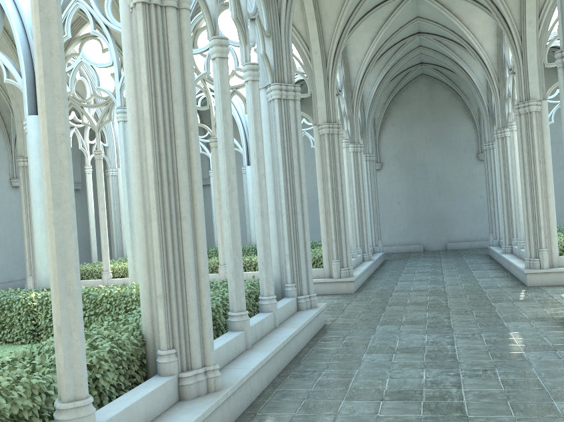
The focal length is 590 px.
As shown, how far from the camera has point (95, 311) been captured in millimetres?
9593

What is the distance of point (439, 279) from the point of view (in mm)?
15407

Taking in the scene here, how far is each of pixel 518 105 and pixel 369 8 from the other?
453 centimetres

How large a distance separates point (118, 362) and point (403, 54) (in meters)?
18.7

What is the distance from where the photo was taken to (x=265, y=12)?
953cm

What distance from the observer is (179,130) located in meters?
5.26

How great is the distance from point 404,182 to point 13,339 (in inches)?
767

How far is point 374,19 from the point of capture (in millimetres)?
17119

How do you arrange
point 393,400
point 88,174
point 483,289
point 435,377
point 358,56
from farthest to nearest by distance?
point 88,174
point 358,56
point 483,289
point 435,377
point 393,400

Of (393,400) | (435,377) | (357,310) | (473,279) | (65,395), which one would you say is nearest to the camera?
(65,395)

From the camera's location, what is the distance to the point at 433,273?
55.0ft

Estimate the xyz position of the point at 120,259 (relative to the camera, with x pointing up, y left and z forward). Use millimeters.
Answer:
(-1572, 5254, 19217)

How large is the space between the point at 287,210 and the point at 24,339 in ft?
16.1

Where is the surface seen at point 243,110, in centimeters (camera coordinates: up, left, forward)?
(413, 158, 2438)

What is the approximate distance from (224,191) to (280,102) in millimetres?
3104

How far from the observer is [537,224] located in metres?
13.0

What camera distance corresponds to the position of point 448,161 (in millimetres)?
25847

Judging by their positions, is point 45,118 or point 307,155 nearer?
point 45,118

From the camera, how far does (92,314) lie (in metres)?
9.57

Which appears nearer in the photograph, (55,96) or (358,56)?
(55,96)

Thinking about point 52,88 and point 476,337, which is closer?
point 52,88

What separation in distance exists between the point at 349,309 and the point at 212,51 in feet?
20.8

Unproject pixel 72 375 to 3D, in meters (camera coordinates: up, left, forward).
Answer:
(-1.05, 1.33, 3.75)
